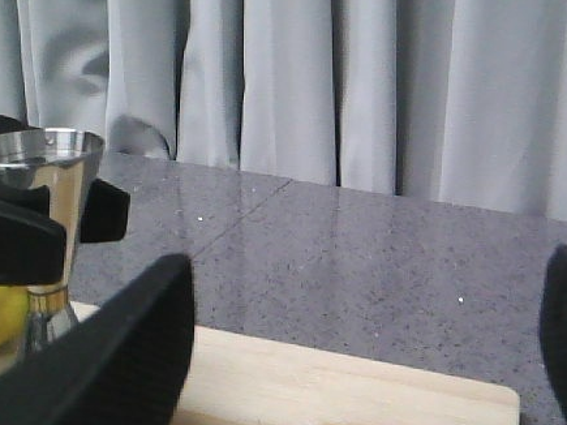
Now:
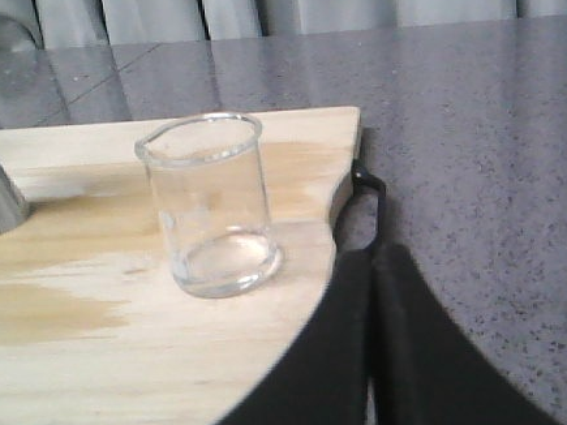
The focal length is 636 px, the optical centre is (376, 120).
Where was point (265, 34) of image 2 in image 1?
[398, 192]
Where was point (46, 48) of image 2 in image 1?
[177, 161]
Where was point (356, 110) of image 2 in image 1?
[515, 395]
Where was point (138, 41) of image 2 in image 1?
[269, 172]
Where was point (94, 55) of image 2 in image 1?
[222, 183]
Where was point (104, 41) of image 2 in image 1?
[235, 165]
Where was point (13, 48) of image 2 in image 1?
[147, 153]
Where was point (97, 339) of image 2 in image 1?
out of view
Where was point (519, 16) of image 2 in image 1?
out of view
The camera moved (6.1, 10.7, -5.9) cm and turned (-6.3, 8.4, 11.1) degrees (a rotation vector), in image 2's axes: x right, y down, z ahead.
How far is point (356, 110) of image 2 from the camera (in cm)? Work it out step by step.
Same point in image 1: (515, 395)
Lens distortion: small
Without the rotation = (515, 395) rotated by (6.3, -8.4, -11.1) degrees = (457, 289)
Shift in y = 289 − 110 = 179 px
Pixels from centre = 289 − 120 = 169 px
Depth = (focal length × move down − pixels from centre × move ahead) / shift = (636 × 10.7 − 169 × (-5.9)) / 179 = (6805.2 − (-997.1)) / 179 = 7802.3 / 179 = 43.6 cm
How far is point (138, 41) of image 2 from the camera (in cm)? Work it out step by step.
Same point in image 1: (269, 172)
Lens distortion: small
Without the rotation = (269, 172) rotated by (6.3, -8.4, -11.1) degrees = (177, 132)
Shift in y = 132 − 41 = 91 px
Pixels from centre = 132 − 120 = 12 px
Depth = (focal length × move down − pixels from centre × move ahead) / shift = (636 × 10.7 − 12 × (-5.9)) / 91 = (6805.2 − (-70.8)) / 91 = 6876 / 91 = 75.6 cm
